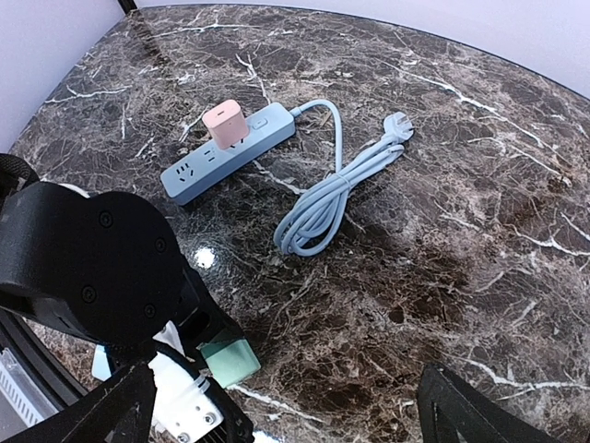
Quick sanity check: is the blue-grey power strip closer than 0.5 metres to the end effector tips? yep
How far should the fingers shift up or down, in the wrist frame, to be in line with the pink plug? A rough figure will do. Reply in plain English. The up/down offset of the pink plug from the tool axis, in the gripper's own frame, is 0.04 metres up.
Is the pink plug positioned to the left or right of the gripper in this frame? Reply in plain English. The side of the gripper that the pink plug is on is the left.
